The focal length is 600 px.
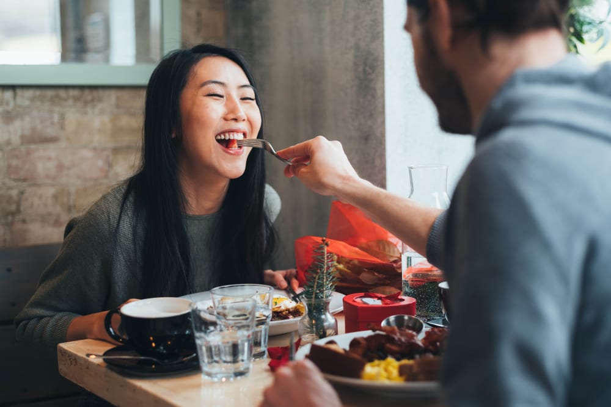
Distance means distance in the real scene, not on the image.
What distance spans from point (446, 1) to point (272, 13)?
6.64 ft

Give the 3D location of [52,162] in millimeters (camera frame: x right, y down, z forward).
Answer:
(-1070, -176, 2549)

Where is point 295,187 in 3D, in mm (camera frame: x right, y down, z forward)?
(-43, -67, 2545)

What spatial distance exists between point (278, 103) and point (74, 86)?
88cm

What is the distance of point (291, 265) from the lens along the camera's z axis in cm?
259

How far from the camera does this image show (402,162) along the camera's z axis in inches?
79.4

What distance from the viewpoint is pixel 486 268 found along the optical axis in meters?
0.52

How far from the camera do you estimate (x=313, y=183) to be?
136 cm

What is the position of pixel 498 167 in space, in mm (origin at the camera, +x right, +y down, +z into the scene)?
(171, -32, 535)

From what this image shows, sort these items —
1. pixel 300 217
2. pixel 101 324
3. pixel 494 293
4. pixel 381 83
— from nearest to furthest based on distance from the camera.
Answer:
pixel 494 293 → pixel 101 324 → pixel 381 83 → pixel 300 217

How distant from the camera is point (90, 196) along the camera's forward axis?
8.64ft

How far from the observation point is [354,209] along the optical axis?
1621mm

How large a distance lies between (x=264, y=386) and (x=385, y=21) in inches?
53.7

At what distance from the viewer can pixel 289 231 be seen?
8.55 feet

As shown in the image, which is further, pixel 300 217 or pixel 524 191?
pixel 300 217

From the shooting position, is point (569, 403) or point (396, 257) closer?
point (569, 403)

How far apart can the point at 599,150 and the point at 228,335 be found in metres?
0.60

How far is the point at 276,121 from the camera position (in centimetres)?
263

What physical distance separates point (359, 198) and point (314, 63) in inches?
46.4

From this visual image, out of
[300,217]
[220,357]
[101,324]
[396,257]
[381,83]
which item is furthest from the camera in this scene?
[300,217]

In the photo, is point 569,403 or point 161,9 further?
point 161,9

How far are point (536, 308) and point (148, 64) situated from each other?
8.17 feet

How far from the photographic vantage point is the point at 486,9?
2.16 ft
